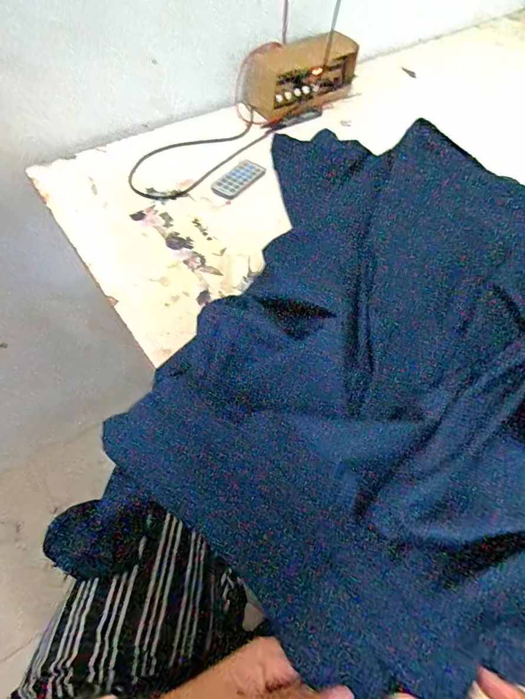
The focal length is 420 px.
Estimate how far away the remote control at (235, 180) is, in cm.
60.0
